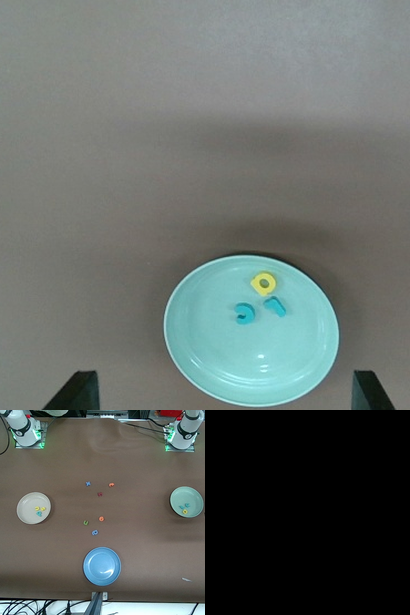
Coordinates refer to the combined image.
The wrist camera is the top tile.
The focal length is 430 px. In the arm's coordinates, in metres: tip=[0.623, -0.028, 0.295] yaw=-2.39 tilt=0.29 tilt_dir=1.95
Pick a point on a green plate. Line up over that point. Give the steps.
Green plate: at (217, 358)
Going straight down, the gripper lands at: (274, 176)
Error right in the picture ≈ -0.067 m
Error up in the picture ≈ -0.224 m
Picture right, in the arm's axes = (cos(yaw), sin(yaw)) = (cos(-2.39), sin(-2.39)) = (-0.731, -0.683)
Picture up, in the arm's axes = (-sin(yaw), cos(yaw)) = (0.683, -0.731)
Move = error right × picture right + error up × picture up = -0.067 × (-0.731, -0.683) + (-0.224) × (0.683, -0.731) = (-0.104, 0.210) m
Target = tip + move = (0.623, -0.028) + (-0.104, 0.210) = (0.519, 0.182) m
Length of the move = √((-0.104)² + 0.210²) = 0.234 m
Lined up already (within 0.02 m)? 0.234 ≥ 0.02, so no
